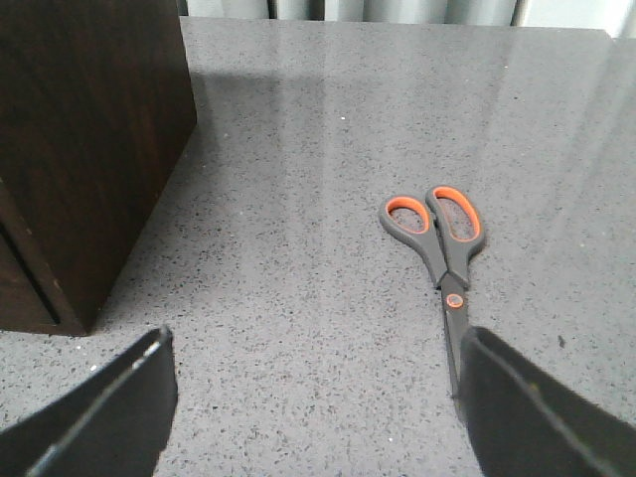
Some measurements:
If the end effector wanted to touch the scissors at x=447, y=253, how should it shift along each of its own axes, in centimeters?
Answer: right 9.3 centimeters / down 7.0 centimeters / forward 22.3 centimeters
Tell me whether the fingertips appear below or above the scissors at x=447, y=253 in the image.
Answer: below
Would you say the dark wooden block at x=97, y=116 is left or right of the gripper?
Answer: left
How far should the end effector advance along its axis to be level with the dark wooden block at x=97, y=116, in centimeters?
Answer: 20.1 centimeters
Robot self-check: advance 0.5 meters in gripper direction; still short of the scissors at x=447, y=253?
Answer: no
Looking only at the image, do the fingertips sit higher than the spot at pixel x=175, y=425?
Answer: yes
